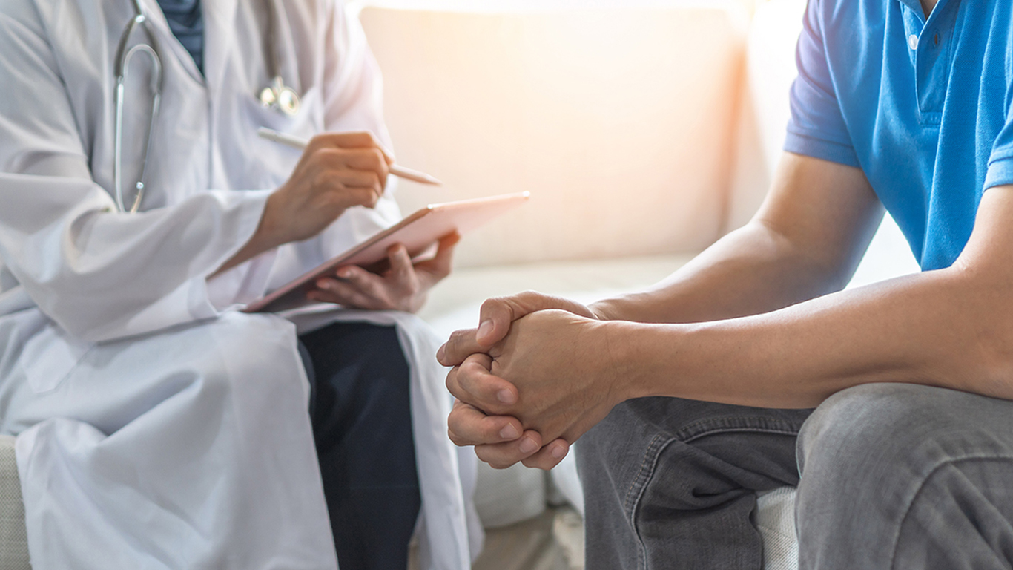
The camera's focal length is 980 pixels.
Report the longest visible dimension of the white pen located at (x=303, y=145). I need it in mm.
148 millimeters
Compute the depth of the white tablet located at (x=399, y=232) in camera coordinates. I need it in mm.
712 millimeters
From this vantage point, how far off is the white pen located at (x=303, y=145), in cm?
77.1 centimeters
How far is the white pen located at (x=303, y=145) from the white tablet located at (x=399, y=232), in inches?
4.9 inches
